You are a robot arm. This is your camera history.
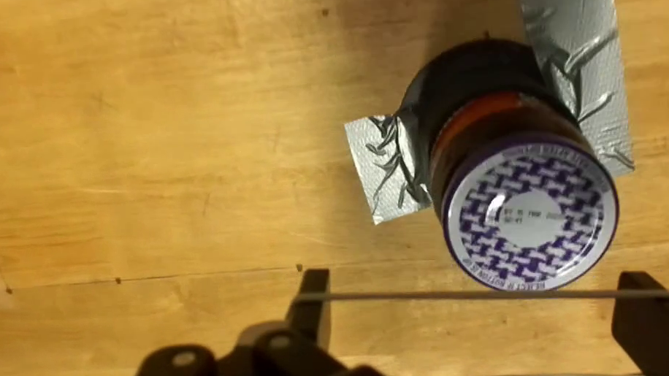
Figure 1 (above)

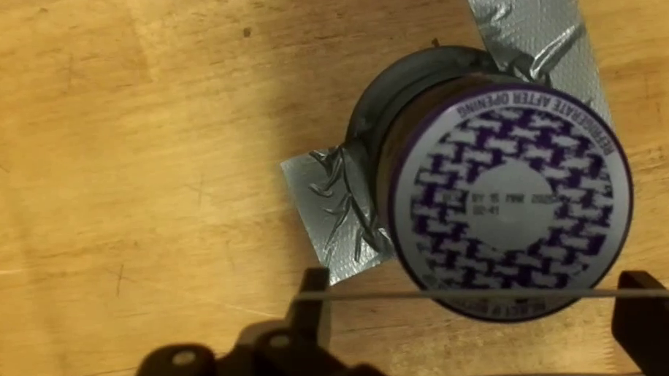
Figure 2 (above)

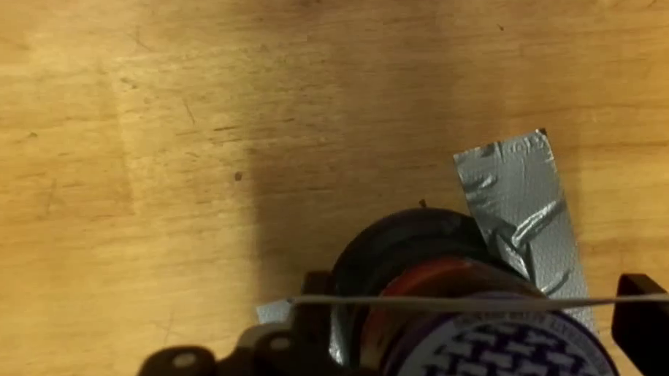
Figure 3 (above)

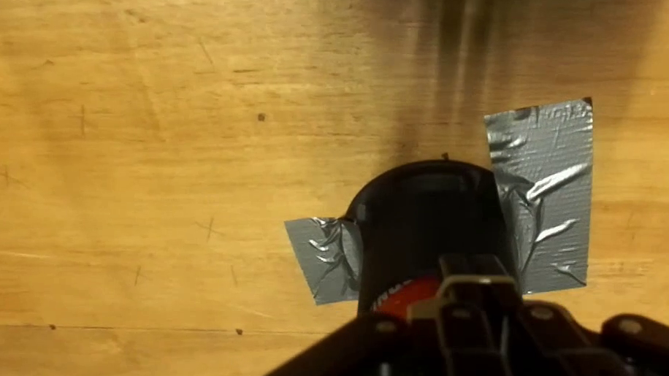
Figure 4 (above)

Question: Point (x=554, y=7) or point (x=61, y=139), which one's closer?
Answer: point (x=554, y=7)

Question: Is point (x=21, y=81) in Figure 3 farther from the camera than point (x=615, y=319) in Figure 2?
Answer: yes

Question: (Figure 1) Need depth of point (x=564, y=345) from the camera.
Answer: ~36.7 centimetres

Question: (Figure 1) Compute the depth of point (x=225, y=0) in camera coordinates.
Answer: ~31.3 centimetres

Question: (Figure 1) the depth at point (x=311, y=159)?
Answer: ~34.1 centimetres

